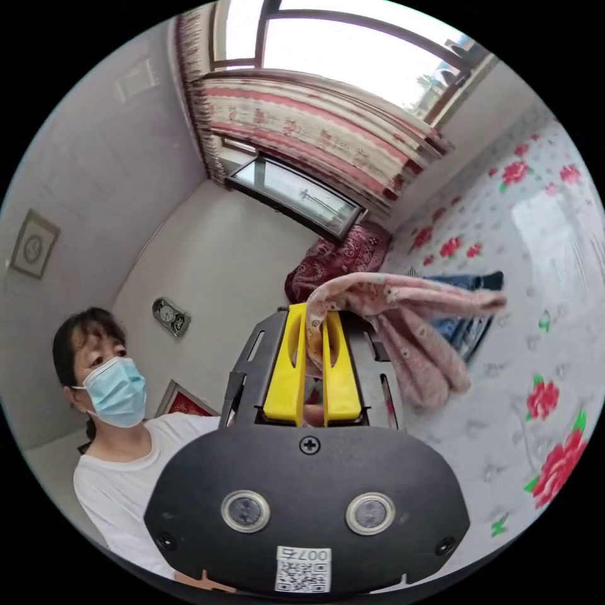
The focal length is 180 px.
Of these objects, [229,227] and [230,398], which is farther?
[229,227]

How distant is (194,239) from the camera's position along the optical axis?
6.111ft

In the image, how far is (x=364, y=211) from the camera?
1.623 metres

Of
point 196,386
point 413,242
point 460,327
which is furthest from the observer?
point 196,386

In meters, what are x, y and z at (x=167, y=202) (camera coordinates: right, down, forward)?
(-1.759, -1.382, 1.678)

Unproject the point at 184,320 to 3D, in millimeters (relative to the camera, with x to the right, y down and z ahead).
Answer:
(-1268, 134, 1687)

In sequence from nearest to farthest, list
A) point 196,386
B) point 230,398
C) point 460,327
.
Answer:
point 230,398
point 460,327
point 196,386

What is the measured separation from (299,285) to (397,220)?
1.129 m

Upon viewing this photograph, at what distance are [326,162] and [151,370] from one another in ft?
9.188

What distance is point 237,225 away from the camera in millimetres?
1938

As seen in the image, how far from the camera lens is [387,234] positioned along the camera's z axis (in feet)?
5.215

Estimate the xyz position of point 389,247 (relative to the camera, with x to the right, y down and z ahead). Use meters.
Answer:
(0.818, -0.565, 1.477)

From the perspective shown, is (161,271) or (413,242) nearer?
(413,242)

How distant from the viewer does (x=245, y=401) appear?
0.062 meters

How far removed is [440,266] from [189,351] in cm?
223.1

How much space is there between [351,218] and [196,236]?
6.003 feet

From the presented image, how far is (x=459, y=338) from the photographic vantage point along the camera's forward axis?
0.372 metres

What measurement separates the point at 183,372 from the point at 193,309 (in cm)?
70.9

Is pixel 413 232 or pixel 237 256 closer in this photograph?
pixel 413 232

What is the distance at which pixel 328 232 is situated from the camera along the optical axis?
1.538 meters

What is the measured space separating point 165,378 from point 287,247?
2072 millimetres

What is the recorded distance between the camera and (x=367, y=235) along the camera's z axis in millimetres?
1601

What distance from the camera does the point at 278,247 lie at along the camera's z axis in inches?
76.72
